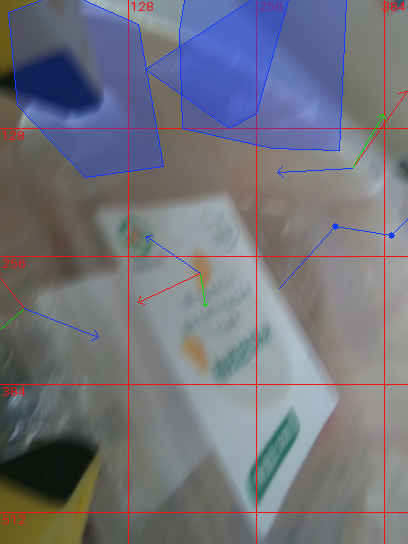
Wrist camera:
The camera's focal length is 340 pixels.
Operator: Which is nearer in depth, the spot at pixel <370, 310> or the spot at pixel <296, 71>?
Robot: The spot at pixel <370, 310>
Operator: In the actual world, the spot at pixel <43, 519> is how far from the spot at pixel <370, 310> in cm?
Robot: 14.8 centimetres
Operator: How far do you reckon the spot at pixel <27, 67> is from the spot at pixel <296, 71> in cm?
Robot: 58.8 centimetres
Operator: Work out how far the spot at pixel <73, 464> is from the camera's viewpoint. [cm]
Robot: 8.3 centimetres
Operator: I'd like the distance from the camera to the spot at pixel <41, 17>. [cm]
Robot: 6.2 centimetres
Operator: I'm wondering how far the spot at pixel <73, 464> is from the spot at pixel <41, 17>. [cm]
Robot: 9.8 centimetres
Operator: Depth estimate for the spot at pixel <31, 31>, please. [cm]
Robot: 6.5 centimetres
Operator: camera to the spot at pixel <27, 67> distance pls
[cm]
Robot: 7.6 centimetres
